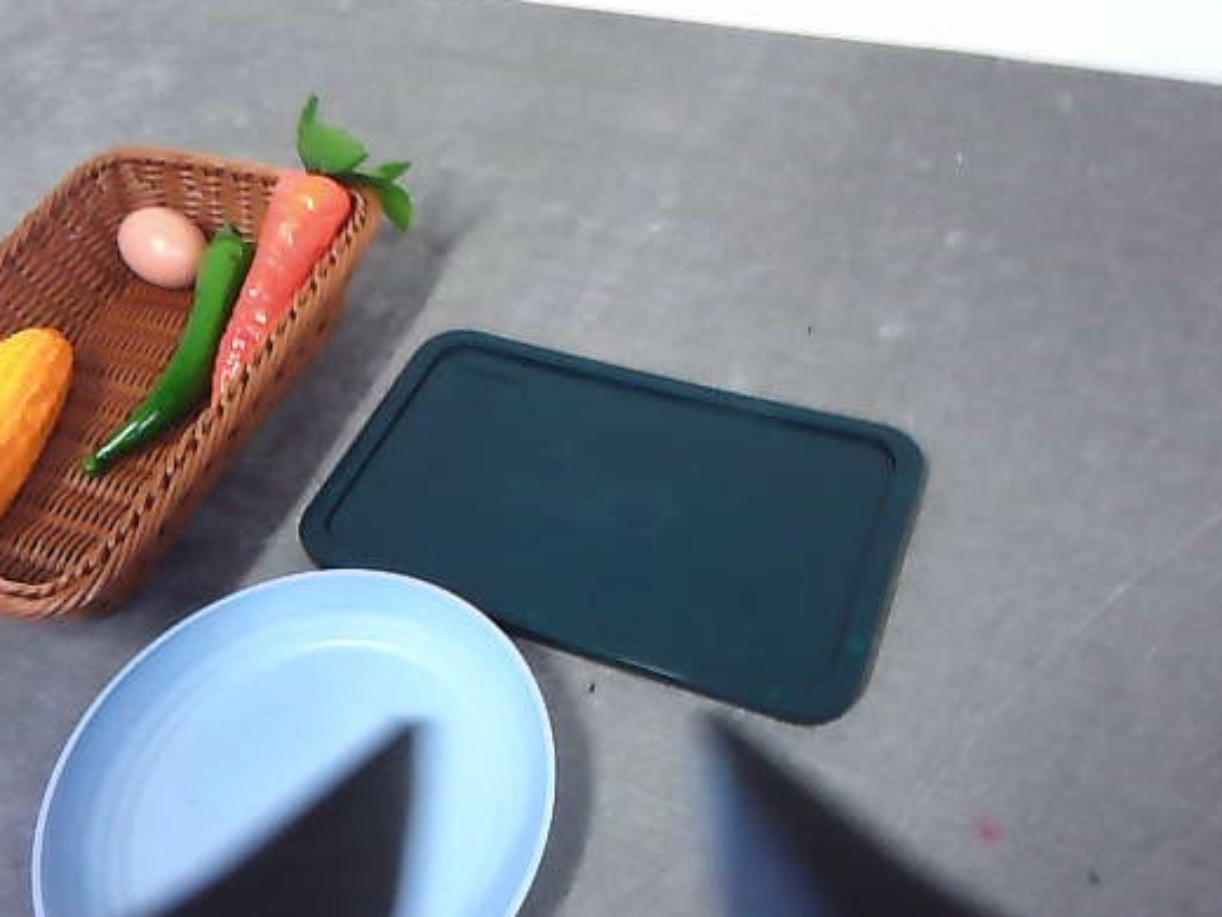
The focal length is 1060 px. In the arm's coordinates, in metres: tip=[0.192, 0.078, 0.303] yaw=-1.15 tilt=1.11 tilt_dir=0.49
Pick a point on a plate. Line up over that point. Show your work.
Plate: pixel (294, 793)
Going straight down, the gripper lands: below the image
Gap right in the image ≈ -0.146 m
Gap up in the image ≈ 0.139 m
Image right, in the arm's axes = (cos(yaw), sin(yaw)) = (cos(-1.15), sin(-1.15)) = (0.408, -0.913)
Image up, in the arm's axes = (-sin(yaw), cos(yaw)) = (0.913, 0.408)
Move = gap right × image right + gap up × image up = -0.146 × (0.408, -0.913) + 0.139 × (0.913, 0.408) = (0.067, 0.190) m
Target = tip + move = (0.192, 0.078) + (0.067, 0.190) = (0.259, 0.268) m
Length of the move = √(0.067² + 0.190²) = 0.201 m
Lined up already (within 0.02 m)? 0.201 ≥ 0.02, so no
